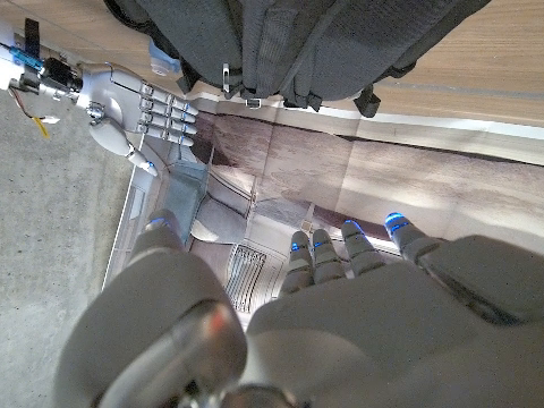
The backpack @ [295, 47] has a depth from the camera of 8.9 in.
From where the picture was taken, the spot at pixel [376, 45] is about 9.4 in away.
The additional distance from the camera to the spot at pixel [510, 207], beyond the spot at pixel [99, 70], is 2.8 in.
